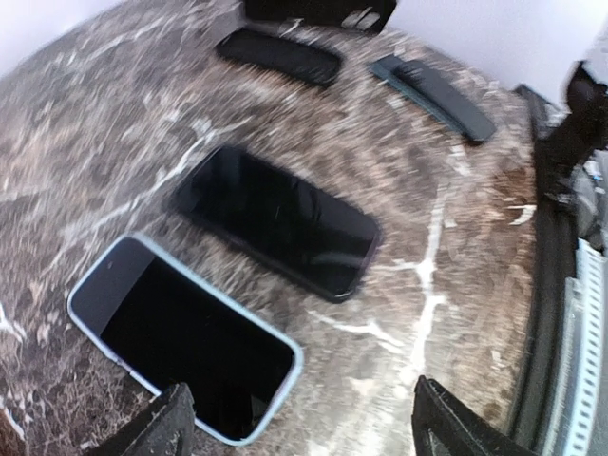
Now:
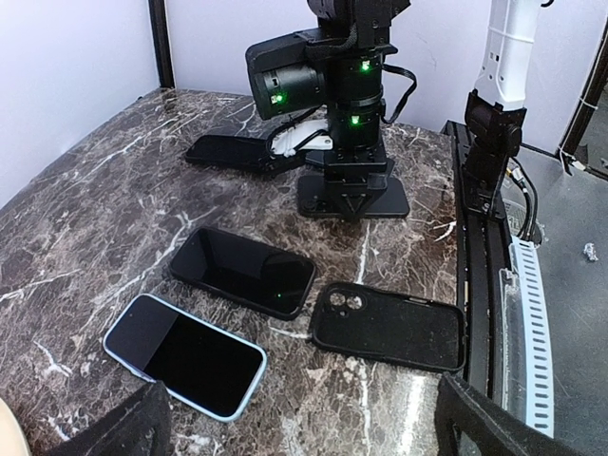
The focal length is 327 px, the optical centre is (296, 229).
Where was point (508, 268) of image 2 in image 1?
[575, 277]
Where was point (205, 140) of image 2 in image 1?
[242, 35]
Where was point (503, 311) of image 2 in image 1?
[566, 326]
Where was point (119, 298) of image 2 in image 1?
[97, 234]
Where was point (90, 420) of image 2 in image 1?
[48, 409]
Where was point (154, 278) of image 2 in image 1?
[149, 211]
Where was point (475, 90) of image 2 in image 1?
[581, 61]
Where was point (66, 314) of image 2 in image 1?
[25, 250]
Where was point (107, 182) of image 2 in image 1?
[107, 72]
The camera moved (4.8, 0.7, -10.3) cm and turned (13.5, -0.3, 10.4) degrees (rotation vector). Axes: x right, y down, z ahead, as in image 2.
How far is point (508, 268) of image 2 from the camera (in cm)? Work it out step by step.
In image 1: (575, 277)
Lens distortion: too large to triangulate
Depth ~ 35.2 cm
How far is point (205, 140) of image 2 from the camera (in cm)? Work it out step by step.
In image 1: (242, 35)
Lens distortion: too large to triangulate
Depth ~ 52.1 cm
